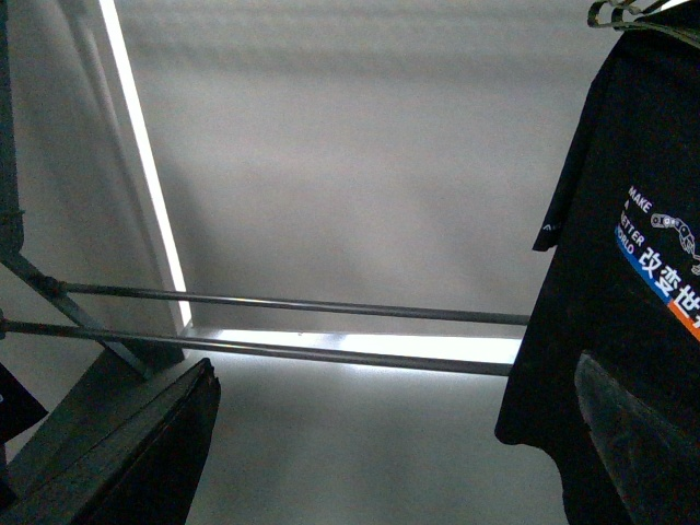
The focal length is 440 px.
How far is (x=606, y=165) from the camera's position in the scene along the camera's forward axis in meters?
0.581

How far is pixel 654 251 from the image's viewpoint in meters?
0.515

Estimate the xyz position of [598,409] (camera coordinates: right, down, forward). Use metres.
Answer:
(0.052, 0.030, 0.091)

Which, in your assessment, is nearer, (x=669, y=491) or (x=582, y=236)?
(x=669, y=491)

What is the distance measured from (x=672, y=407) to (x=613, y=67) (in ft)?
2.029

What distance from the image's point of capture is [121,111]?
1.323m

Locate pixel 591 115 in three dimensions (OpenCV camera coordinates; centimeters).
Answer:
(33.0, -20.9, 59.2)

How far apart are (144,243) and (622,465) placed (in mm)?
1698

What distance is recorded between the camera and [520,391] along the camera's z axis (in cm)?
73.7

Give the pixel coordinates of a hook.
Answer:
(623, 14)

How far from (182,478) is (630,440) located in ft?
0.282

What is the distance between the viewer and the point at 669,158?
48.5 centimetres

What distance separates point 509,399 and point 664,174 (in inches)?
17.02

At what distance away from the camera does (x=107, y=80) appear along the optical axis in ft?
4.190

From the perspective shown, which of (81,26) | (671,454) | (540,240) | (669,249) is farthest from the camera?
(81,26)

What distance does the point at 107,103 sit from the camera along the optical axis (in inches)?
51.65

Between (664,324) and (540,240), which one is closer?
(664,324)

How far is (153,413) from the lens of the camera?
0.079m
